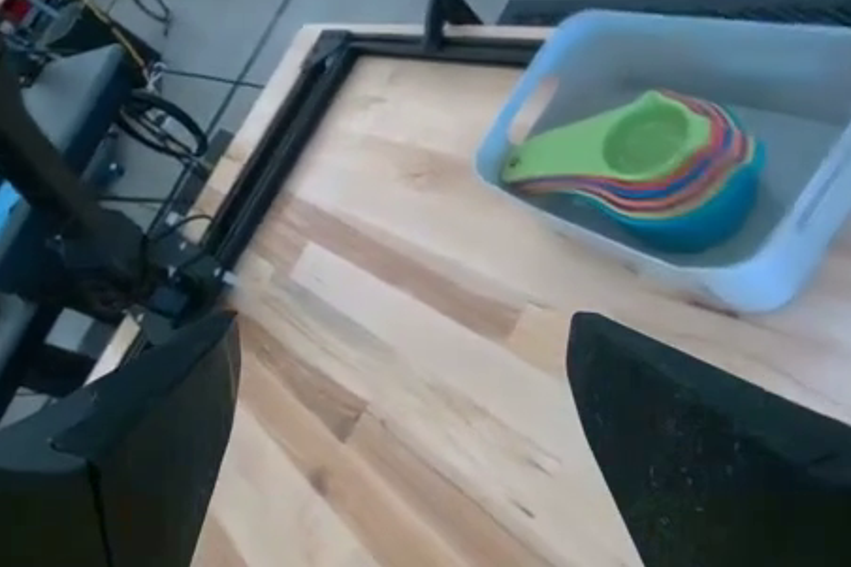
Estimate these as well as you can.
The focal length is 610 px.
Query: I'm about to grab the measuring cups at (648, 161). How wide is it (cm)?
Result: It measures about 7.9 centimeters.
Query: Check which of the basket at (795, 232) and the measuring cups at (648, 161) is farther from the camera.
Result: The measuring cups, it's more distant.
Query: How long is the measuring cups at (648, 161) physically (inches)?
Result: Maybe 4.6 inches.
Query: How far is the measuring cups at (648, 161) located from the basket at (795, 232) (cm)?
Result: ~8.3 centimeters
